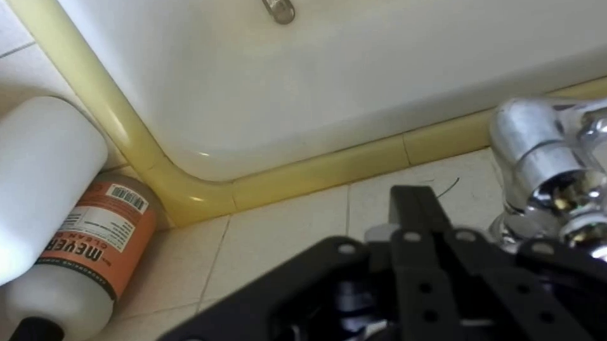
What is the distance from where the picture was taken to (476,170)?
0.334 meters

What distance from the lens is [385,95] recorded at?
1.228ft

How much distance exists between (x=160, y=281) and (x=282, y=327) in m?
0.300

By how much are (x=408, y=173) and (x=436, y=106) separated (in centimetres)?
5.7

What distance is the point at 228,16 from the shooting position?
18.62 inches

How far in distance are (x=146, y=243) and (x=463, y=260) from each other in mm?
319

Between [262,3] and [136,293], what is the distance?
0.293 m

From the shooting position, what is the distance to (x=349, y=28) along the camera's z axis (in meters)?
0.454

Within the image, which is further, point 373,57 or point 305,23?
point 305,23

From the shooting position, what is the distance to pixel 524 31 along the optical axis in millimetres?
354

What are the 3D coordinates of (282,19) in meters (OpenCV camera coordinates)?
(-0.021, -0.153, 0.472)

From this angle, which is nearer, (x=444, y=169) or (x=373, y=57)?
(x=444, y=169)

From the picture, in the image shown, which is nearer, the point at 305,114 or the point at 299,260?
the point at 299,260

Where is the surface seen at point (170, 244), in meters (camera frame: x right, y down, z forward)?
(-0.113, 0.064, 0.404)

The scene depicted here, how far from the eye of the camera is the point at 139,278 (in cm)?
38.4

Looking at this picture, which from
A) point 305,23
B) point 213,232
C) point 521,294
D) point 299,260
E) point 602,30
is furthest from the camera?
point 305,23

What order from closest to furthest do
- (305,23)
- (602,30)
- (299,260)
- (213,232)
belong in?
(299,260) → (602,30) → (213,232) → (305,23)

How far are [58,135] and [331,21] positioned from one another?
0.880 feet

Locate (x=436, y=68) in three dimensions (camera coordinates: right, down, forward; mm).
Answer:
(107, -83, 371)

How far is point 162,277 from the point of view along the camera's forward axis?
37.5 cm

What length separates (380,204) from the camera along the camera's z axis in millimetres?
347

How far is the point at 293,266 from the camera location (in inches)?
4.44

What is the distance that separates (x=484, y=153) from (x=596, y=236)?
21.3 cm
